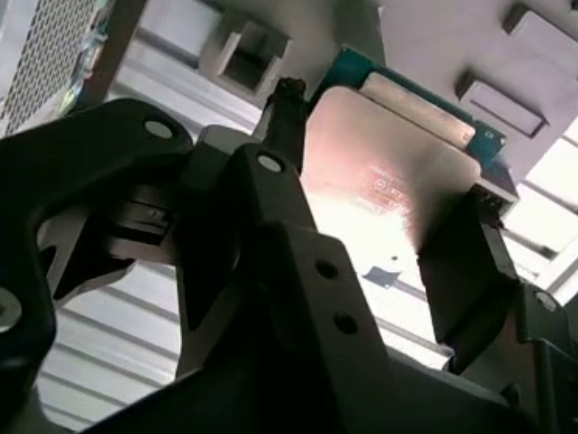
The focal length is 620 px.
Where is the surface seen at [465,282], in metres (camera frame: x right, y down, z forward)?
(0.040, 0.015, 0.136)

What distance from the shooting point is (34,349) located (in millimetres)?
65

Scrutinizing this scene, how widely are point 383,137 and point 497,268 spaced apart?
0.04 m

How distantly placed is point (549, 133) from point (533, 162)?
0.88 inches

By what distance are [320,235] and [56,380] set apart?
51.6 cm

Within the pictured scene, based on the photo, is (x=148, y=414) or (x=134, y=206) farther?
(x=134, y=206)

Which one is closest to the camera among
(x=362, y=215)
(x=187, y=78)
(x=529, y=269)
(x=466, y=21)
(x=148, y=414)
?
(x=148, y=414)

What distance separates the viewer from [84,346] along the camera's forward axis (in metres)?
0.52

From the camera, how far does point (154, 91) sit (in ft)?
1.30

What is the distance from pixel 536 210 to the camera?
16.57 inches

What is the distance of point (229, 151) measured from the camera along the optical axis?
4.72 inches

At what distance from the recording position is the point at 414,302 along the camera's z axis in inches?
18.56

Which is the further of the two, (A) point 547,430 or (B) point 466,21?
(B) point 466,21

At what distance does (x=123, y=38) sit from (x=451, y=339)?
288 mm

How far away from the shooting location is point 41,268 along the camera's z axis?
0.07 m

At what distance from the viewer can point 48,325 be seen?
0.222ft

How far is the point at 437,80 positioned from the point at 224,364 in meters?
0.32

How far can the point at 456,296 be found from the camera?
13.8cm

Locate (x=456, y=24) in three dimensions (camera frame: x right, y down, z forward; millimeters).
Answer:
(97, -111, 350)

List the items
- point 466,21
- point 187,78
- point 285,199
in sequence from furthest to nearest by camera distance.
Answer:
point 187,78 > point 466,21 > point 285,199

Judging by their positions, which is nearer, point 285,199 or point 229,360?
point 229,360

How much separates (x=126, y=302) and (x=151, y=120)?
1.323ft

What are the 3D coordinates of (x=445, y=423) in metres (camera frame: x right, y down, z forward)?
(0.020, 0.027, 0.079)
